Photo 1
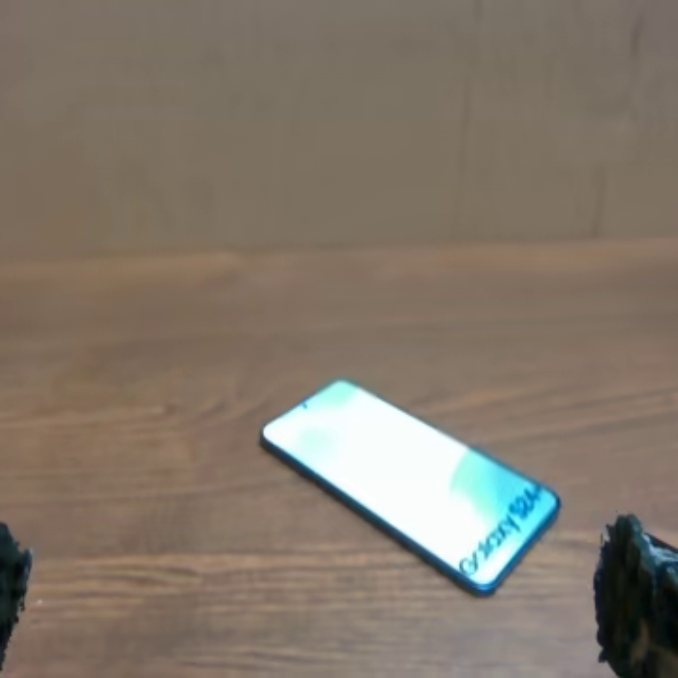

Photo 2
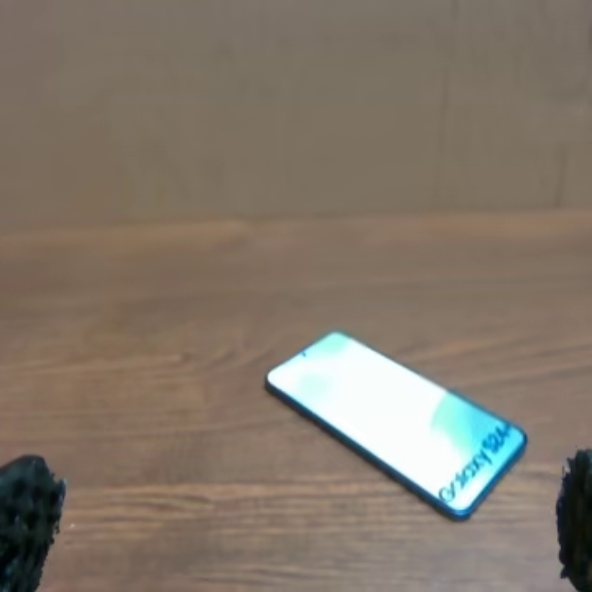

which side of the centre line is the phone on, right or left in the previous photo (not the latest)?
Right
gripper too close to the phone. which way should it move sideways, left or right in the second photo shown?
Left
